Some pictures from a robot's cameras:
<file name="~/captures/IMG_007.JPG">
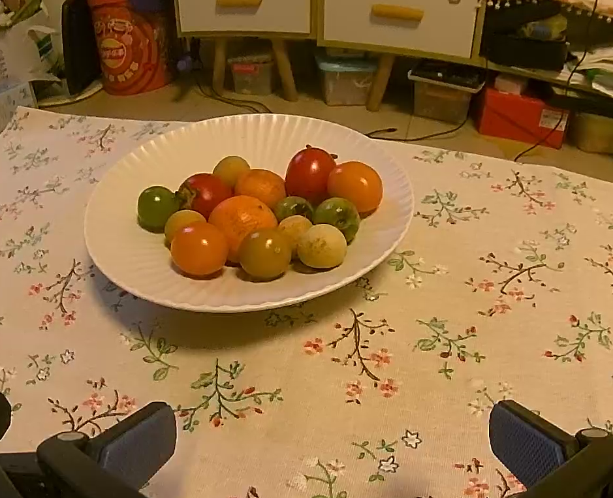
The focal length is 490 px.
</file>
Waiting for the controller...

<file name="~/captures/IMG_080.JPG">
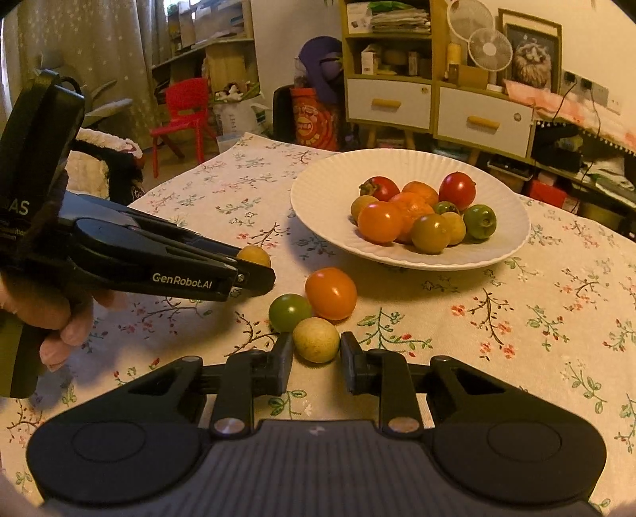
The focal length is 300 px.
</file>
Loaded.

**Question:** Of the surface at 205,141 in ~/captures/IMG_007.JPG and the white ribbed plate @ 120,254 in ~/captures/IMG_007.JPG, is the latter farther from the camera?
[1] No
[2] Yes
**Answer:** [1] No

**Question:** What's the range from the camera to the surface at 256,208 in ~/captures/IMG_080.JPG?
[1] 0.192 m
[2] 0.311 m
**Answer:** [2] 0.311 m

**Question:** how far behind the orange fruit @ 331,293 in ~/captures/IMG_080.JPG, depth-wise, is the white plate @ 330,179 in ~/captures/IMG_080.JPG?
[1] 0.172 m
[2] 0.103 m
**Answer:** [2] 0.103 m

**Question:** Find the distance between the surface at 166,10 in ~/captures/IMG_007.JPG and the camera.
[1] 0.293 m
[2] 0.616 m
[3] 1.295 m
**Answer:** [3] 1.295 m

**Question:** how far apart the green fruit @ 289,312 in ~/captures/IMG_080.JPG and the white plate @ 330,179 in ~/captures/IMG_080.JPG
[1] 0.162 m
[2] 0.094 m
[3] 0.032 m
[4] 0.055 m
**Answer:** [1] 0.162 m

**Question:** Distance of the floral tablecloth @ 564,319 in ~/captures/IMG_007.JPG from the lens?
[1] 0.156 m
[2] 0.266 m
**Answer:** [2] 0.266 m

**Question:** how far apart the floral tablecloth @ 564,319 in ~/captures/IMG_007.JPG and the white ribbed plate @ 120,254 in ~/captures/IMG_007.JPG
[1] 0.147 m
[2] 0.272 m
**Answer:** [2] 0.272 m

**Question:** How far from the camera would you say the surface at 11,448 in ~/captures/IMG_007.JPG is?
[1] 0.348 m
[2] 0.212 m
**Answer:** [2] 0.212 m

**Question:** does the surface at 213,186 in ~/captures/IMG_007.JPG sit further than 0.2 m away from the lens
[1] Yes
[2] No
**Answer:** [1] Yes

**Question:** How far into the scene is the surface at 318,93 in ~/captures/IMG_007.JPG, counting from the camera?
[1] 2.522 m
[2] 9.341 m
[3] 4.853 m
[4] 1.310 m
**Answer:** [4] 1.310 m

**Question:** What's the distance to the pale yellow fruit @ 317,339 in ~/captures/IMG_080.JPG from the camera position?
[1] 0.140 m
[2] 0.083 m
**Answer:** [1] 0.140 m

